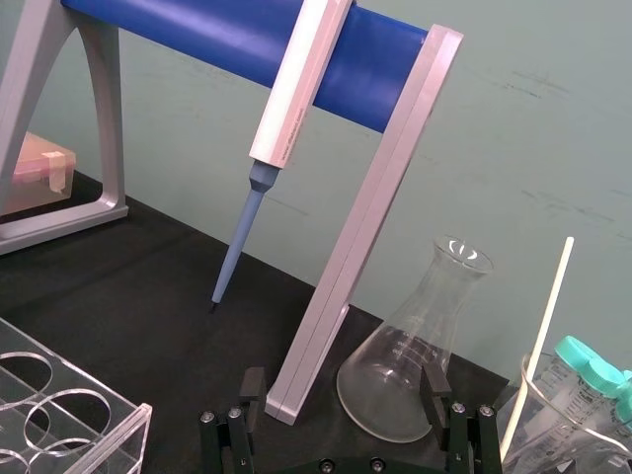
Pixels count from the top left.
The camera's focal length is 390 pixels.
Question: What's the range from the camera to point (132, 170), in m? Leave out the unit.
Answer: 0.817

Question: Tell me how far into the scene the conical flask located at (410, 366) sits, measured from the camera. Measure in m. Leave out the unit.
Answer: 0.264

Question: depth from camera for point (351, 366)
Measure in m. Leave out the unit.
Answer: 0.298

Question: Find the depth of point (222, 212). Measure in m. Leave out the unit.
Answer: 0.778

